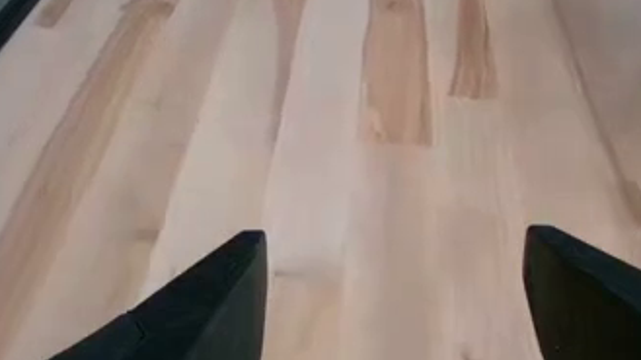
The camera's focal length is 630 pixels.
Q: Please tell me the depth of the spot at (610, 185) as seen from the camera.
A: about 0.329 m
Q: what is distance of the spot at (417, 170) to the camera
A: about 0.337 m
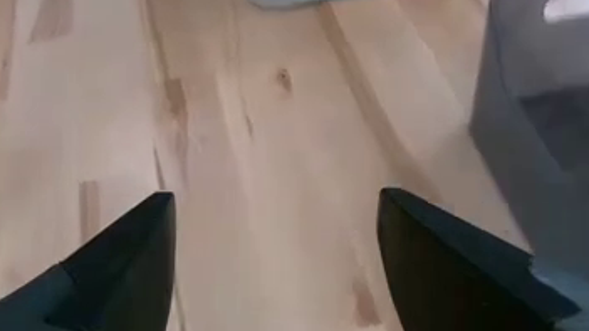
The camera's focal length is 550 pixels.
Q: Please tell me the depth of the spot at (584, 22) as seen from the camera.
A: about 0.277 m
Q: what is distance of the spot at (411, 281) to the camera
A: about 0.095 m
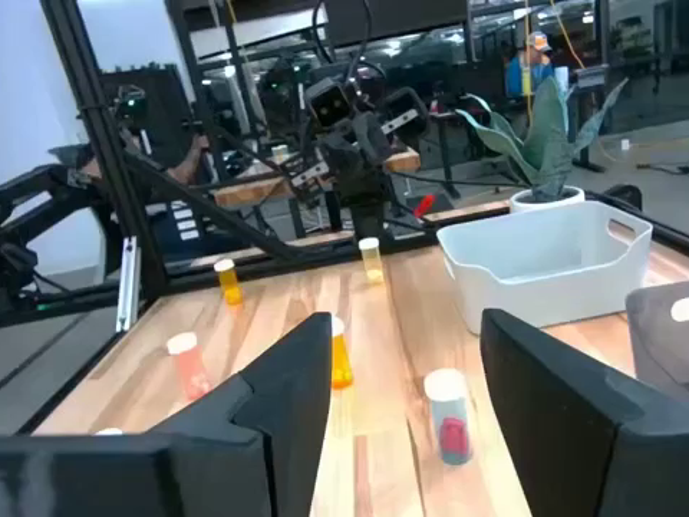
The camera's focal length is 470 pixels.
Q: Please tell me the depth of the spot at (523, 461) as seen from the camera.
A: about 0.084 m
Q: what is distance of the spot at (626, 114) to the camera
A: about 4.010 m
